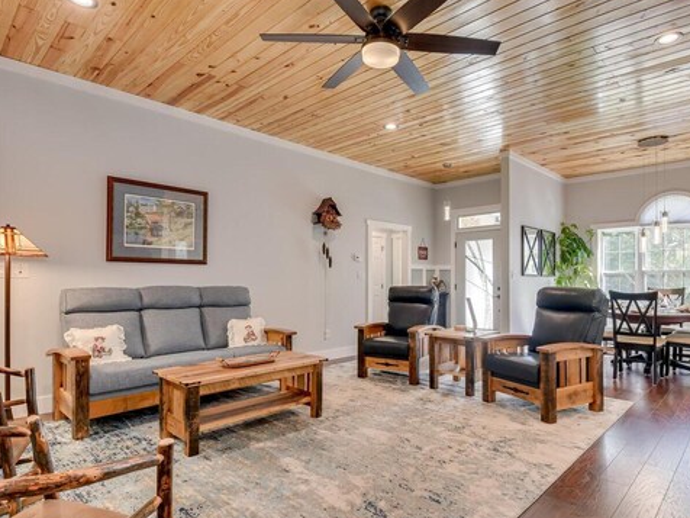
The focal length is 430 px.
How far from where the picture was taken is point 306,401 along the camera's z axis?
3.54m

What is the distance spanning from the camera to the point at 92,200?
165 inches

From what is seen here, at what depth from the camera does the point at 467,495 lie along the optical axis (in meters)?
2.24

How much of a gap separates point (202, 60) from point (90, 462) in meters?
2.95

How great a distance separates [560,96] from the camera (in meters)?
3.92

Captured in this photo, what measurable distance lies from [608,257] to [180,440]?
6.71 metres

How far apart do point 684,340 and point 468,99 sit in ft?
12.4

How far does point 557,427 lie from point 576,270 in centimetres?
419

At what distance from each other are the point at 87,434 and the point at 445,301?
5.18m

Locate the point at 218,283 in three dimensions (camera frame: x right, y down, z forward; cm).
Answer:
(-139, 28, 498)

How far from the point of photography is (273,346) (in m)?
4.31

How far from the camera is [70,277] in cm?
405

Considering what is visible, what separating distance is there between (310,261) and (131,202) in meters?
2.23

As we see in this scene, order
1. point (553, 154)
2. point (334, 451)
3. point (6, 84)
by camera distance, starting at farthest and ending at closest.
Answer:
1. point (553, 154)
2. point (6, 84)
3. point (334, 451)

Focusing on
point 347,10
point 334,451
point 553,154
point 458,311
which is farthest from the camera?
point 458,311

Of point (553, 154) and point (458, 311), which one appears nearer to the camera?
point (553, 154)

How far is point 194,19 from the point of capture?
299cm

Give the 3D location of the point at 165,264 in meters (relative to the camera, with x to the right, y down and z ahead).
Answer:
(-1.80, 0.06, 4.61)

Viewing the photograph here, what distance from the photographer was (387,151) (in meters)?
5.92

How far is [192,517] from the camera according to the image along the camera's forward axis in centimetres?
215

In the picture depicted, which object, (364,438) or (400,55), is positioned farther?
(364,438)

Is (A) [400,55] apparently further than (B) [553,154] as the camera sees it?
No

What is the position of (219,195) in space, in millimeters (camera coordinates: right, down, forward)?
(-1368, -707, 5000)
